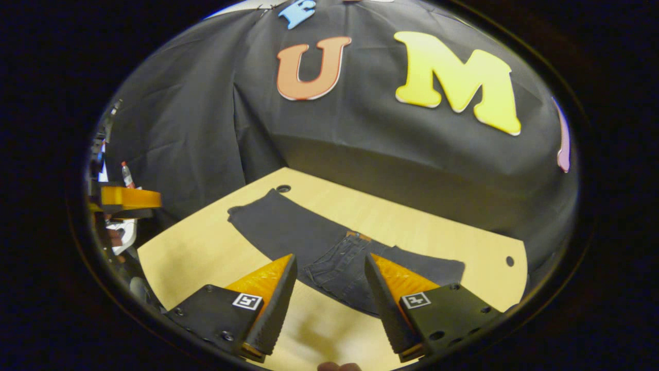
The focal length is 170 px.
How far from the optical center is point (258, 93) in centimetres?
56.5

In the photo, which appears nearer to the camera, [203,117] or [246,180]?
[203,117]

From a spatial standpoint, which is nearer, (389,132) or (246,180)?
(389,132)

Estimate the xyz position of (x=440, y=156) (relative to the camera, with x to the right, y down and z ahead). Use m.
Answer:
(0.283, -0.095, 0.350)

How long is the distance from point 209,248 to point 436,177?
0.632m

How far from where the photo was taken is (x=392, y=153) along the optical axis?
42.2 centimetres

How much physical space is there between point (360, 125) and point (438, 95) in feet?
0.816

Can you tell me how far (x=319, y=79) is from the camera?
1.403 ft

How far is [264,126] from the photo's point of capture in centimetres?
63.7

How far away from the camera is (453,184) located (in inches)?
14.47

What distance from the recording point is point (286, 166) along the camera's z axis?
2.495 ft

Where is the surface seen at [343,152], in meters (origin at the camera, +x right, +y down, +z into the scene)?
(0.039, -0.133, 0.515)

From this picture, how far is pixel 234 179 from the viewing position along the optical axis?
2.511ft

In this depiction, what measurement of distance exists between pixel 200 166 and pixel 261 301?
0.829 metres

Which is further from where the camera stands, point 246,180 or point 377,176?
point 246,180

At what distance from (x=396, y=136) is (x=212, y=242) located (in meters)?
0.573

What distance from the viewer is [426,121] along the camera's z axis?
13.02 inches

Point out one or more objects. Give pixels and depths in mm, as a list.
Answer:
- wooden table (206, 247): 305 mm
- cuffs (272, 196): 520 mm
